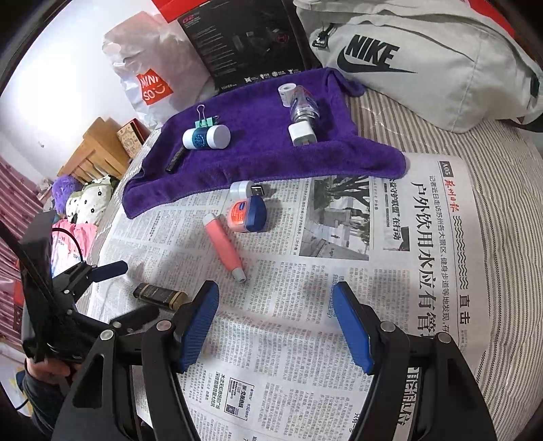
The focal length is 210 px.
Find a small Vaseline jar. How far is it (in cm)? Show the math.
Location: (246, 214)
Endpoints: (226, 214), (266, 213)
Apparent span = √((266 - 226)² + (214 - 213)²) = 40 px
Physical span ≈ 4.0 cm
Depth = focal length × physical span / apparent span = 210 × 4.0 / 40 = 21.0 cm
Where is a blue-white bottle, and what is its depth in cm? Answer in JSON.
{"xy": [206, 137], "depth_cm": 26.0}
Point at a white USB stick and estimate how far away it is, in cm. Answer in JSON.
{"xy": [246, 190], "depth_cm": 20.7}
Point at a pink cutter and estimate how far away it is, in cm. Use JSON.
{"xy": [223, 247], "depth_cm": 19.6}
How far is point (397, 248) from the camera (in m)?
0.15
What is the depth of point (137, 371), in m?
0.16
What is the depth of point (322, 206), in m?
0.19
